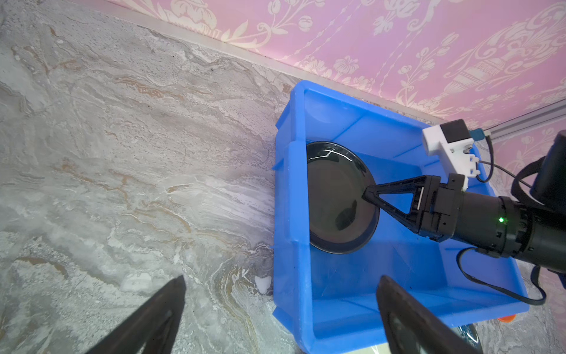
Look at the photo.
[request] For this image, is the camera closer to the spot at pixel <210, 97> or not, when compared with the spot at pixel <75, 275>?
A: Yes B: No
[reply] B: No
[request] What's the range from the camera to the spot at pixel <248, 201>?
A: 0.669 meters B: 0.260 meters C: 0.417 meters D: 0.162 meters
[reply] B: 0.260 meters
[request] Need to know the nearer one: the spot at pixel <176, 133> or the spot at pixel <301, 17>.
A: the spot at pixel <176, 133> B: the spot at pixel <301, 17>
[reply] A: the spot at pixel <176, 133>
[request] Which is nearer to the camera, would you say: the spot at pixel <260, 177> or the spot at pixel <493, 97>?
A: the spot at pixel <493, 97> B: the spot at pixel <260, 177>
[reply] B: the spot at pixel <260, 177>
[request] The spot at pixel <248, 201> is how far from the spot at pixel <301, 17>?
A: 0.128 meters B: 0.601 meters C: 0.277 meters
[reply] C: 0.277 meters
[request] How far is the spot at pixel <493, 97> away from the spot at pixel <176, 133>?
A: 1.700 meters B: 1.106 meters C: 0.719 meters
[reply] C: 0.719 meters
